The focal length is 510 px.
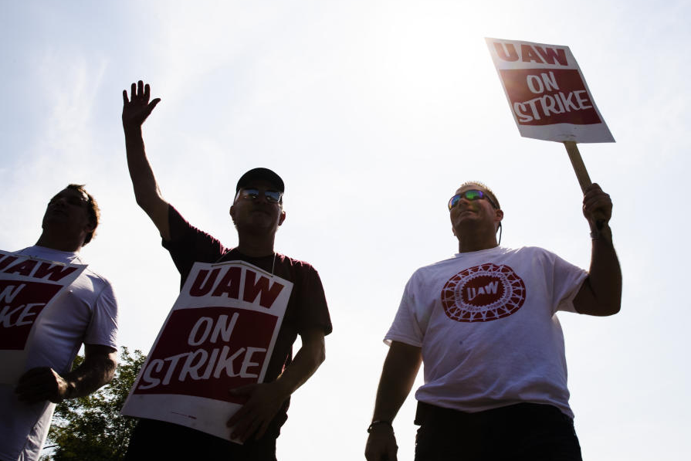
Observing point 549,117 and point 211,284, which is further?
point 549,117

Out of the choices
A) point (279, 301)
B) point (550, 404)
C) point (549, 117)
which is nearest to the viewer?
point (550, 404)

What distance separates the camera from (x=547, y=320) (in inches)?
108

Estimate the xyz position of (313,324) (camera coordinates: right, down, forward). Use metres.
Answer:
(-0.19, 0.54, 2.90)

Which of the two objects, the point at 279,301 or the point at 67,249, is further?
the point at 67,249

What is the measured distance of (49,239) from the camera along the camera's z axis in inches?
140

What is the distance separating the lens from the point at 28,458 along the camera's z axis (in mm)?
2601

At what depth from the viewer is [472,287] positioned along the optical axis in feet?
9.90

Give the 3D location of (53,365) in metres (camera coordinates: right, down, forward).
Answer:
(-1.66, 0.77, 2.84)

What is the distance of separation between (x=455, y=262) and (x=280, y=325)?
1287mm

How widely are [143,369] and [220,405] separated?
494 millimetres

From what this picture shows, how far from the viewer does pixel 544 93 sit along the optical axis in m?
3.58

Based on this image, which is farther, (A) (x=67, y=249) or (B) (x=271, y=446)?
(A) (x=67, y=249)

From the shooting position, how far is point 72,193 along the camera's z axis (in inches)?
151

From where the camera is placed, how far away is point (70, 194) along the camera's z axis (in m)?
3.81

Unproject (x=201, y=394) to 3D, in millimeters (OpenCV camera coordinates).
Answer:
(-679, 774, 2374)

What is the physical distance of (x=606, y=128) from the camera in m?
3.39

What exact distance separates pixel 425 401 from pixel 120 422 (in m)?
20.3

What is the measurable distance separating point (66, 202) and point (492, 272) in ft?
10.1

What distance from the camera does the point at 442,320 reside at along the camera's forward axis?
117 inches

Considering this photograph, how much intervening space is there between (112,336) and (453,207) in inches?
99.6

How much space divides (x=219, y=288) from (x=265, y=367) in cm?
52

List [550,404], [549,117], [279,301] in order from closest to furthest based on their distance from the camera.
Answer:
[550,404] < [279,301] < [549,117]
